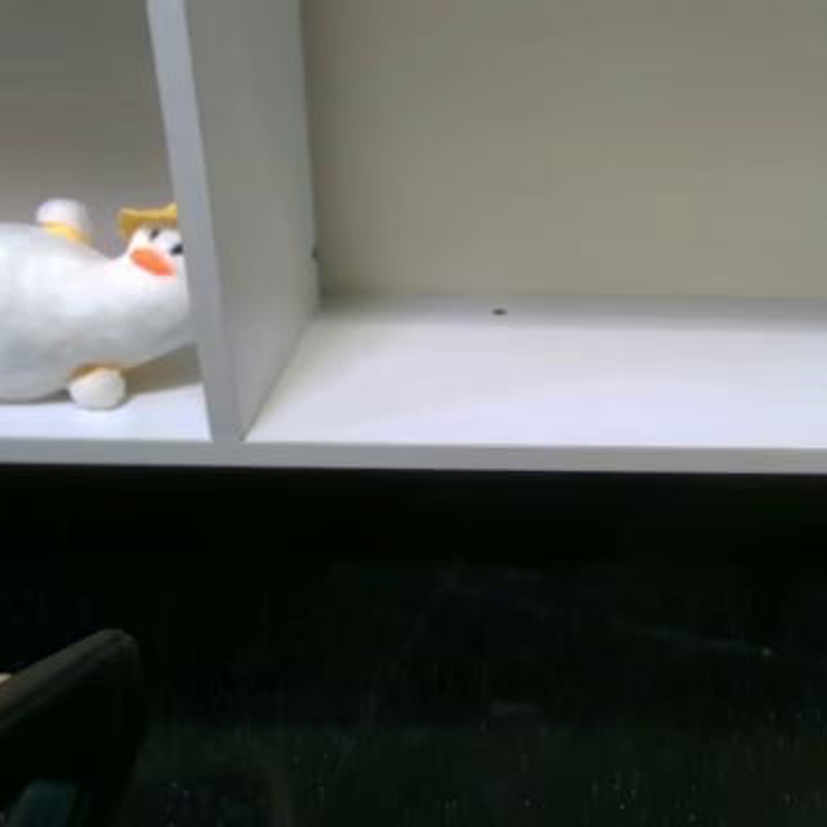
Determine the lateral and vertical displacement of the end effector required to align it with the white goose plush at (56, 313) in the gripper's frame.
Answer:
19.7 cm to the left; 3.8 cm down
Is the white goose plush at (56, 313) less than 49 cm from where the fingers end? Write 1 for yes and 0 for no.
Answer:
1
